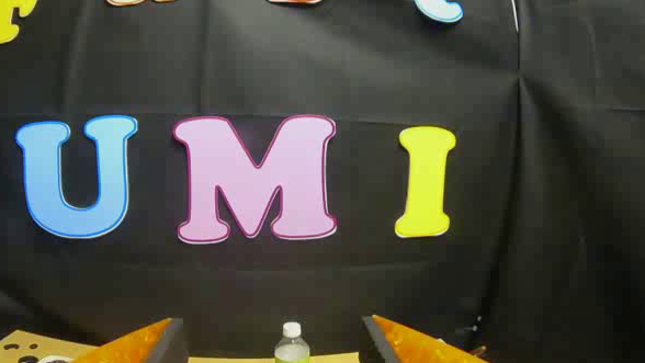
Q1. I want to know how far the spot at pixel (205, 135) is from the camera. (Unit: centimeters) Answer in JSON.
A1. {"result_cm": 74.5}

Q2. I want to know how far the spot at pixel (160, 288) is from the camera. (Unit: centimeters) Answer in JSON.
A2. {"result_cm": 74.2}

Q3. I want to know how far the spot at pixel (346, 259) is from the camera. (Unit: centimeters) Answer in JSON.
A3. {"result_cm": 83.8}

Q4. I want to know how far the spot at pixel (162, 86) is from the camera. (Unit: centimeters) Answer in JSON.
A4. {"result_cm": 72.4}

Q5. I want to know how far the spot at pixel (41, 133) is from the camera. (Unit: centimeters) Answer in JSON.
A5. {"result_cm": 66.0}

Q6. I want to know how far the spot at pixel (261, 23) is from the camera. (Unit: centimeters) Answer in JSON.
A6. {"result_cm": 76.5}

